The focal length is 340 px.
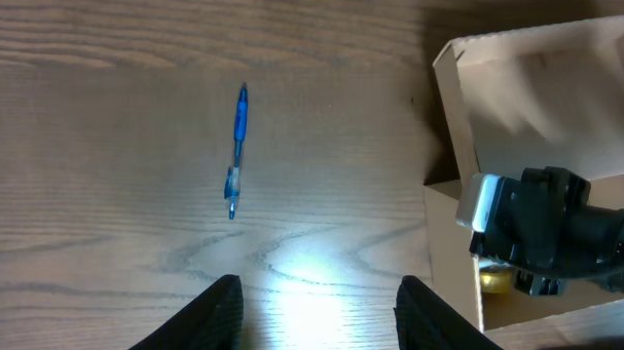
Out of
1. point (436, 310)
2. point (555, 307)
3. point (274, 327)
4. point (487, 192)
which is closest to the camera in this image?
point (436, 310)

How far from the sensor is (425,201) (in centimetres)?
39.9

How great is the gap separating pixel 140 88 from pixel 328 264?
0.930 feet

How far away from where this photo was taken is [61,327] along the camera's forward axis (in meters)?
0.378

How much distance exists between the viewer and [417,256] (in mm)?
409

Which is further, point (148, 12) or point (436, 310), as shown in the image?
point (148, 12)

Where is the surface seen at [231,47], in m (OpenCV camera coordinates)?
(-0.084, -0.134, 0.350)

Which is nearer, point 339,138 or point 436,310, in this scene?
point 436,310

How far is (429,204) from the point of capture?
0.388m

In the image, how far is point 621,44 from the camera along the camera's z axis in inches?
13.38

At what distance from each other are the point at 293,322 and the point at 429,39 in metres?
0.367

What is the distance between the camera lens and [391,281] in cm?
41.1

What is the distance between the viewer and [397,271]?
41.0cm

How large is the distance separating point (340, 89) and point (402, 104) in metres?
0.073

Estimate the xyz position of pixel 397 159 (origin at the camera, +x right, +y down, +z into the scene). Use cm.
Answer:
(9.9, -1.8, 38.7)

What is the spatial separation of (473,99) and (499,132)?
44 millimetres

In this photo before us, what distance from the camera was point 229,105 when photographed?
359mm

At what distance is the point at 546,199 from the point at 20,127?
0.487m

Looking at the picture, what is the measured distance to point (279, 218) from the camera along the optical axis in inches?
15.12

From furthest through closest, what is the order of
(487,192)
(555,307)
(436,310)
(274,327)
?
(274,327) > (555,307) > (487,192) > (436,310)

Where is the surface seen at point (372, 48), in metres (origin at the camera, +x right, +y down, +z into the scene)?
(0.067, -0.139, 0.365)

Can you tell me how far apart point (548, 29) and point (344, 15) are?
192mm
